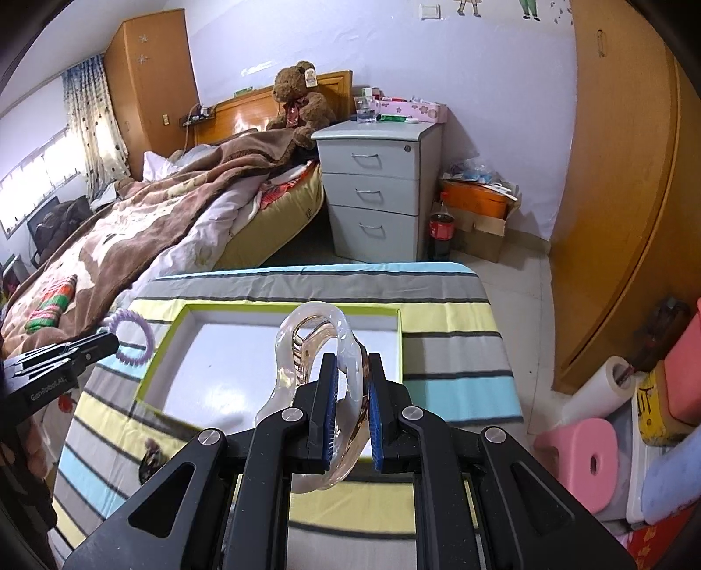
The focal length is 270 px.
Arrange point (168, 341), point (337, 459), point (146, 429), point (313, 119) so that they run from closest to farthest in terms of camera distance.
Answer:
point (337, 459) < point (146, 429) < point (168, 341) < point (313, 119)

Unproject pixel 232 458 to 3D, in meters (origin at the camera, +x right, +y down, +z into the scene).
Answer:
(-0.032, 0.046, 0.060)

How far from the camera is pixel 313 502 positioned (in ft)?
0.567

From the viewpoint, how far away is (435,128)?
88.8cm

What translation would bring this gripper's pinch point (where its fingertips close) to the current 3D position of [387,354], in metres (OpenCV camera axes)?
(0.039, 0.025, 0.145)

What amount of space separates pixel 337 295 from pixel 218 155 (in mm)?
1173

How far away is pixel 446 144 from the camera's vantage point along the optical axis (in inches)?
42.29

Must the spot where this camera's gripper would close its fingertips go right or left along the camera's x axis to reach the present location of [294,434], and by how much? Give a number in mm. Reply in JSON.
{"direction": "left", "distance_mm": 17}

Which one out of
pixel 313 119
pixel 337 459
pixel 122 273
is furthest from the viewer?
pixel 313 119

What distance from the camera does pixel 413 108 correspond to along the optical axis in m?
0.902

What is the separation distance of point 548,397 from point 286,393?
89.9 cm

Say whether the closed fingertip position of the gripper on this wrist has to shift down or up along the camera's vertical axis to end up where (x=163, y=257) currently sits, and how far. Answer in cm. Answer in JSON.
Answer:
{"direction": "up", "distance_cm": 13.4}

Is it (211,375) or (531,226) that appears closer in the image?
(211,375)

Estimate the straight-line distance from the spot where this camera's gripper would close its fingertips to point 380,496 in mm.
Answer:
136

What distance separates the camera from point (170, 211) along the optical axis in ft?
2.865

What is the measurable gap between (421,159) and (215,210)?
2.232ft

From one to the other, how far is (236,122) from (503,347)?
1.958 meters

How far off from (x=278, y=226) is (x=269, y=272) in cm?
57.7

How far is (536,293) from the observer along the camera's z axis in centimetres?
94.9

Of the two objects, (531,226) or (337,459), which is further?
(531,226)

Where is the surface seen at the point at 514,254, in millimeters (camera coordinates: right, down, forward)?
(818, -195, 1145)

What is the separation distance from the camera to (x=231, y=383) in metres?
0.261

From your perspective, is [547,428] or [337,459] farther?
[547,428]

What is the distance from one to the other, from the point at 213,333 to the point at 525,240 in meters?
1.414

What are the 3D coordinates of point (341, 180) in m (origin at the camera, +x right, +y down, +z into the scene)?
(-0.025, -0.433, 0.963)

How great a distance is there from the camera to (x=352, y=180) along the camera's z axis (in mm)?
944

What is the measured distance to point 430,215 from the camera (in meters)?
1.068
